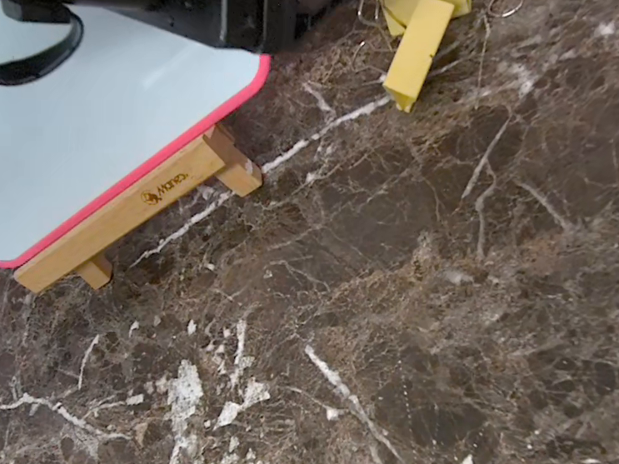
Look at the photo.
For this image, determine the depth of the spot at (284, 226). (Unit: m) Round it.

~0.37 m

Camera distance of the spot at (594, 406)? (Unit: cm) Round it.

~22 cm

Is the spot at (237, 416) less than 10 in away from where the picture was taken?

no

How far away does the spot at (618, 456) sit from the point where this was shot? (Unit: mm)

~211 mm

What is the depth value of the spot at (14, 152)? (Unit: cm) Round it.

~40 cm

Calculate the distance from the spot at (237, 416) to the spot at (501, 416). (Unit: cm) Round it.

~17 cm

